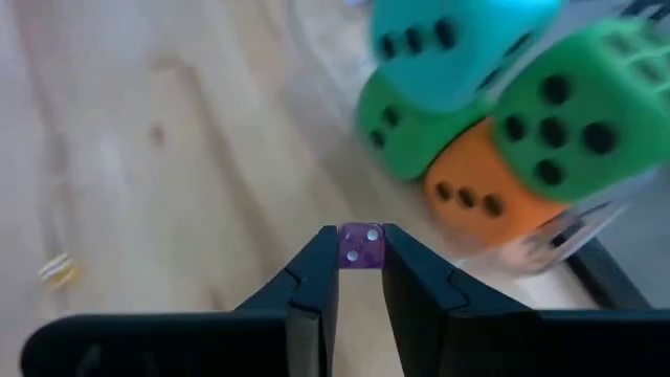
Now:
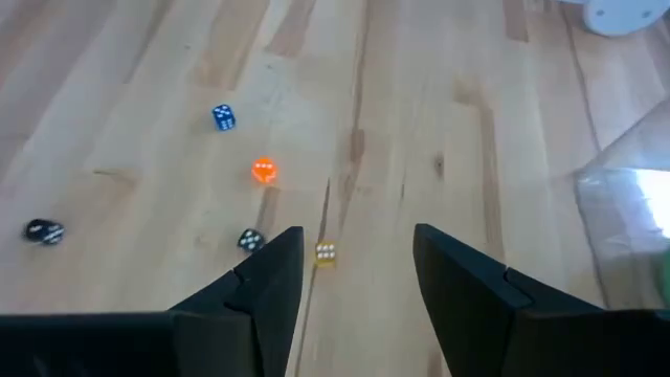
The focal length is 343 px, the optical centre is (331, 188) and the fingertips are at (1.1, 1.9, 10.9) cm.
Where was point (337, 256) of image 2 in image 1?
[78, 266]
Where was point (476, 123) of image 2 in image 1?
[183, 81]
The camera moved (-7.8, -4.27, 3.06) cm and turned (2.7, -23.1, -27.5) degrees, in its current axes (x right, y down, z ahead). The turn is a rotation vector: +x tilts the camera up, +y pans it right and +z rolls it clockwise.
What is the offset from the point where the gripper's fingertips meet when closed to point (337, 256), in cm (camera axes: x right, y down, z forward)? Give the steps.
In image 1: (78, 266)
Lens distortion: small
Corrected for the turn = (78, 266) rotated by (-2.7, 23.1, 27.5) degrees = (237, 192)
Shift in x = 237 - 337 = -100 px
Pixels from centre = 237 - 331 = -94 px
Depth = (focal length * move right - pixels from centre * move ahead) / shift = (343 * (-7.8) - (-94) * 3.06) / (-100) = (-2675.4 - (-287.64)) / (-100) = -2387.76 / (-100) = 23.9 cm
Right of the camera = (x - centre x) * depth / focal length = (337 - 331) * 23.9 / 343 = 0.4 cm
Down from the camera = (y - centre y) * depth / focal length = (256 - 188) * 23.9 / 343 = 4.7 cm
From the fingertips = (right, down, depth) - fingertips = (0.4, 4.7, 23.9) - (1.1, 1.9, 10.9) = (-0.7, 2.8, 13.0) cm
Would closing now pinch that exact spot? no
